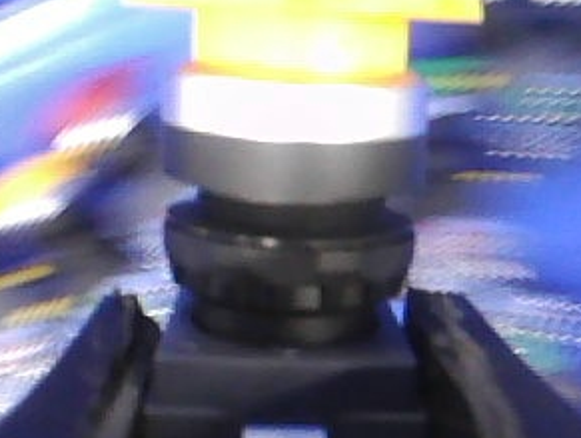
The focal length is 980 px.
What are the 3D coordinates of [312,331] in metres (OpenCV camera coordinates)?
(0.002, 0.012, 0.104)

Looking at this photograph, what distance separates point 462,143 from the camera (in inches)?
12.44

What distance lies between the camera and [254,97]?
0.310 feet

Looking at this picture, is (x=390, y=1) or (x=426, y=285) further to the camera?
(x=426, y=285)

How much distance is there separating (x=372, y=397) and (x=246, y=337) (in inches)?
0.57

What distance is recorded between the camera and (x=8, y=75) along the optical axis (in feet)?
1.154

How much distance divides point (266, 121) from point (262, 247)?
0.013 meters

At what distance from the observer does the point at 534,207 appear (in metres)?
0.334

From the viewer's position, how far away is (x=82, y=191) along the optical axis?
32.0 cm

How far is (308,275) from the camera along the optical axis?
0.328 feet

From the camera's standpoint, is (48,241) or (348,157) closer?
(348,157)

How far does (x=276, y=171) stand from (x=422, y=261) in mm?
215

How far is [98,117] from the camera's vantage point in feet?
1.048

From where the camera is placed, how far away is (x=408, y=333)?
11.4 centimetres

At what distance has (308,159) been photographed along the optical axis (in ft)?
0.316

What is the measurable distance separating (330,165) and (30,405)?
0.118 ft

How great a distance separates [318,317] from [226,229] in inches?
0.52

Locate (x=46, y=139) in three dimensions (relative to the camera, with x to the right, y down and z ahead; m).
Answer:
(-0.080, -0.026, 0.321)

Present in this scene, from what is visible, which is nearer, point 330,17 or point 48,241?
point 330,17

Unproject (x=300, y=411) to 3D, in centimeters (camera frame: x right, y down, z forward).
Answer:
(0.1, 1.9, 10.0)
